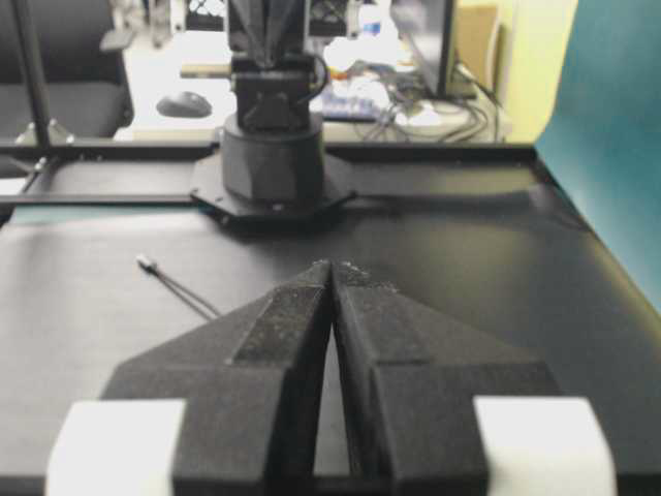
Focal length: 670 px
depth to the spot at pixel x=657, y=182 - 0.545 m
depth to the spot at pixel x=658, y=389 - 0.480 m
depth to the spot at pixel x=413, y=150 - 0.795 m
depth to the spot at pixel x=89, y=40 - 1.816 m
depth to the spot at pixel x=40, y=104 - 0.803 m
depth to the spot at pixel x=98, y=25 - 1.802 m
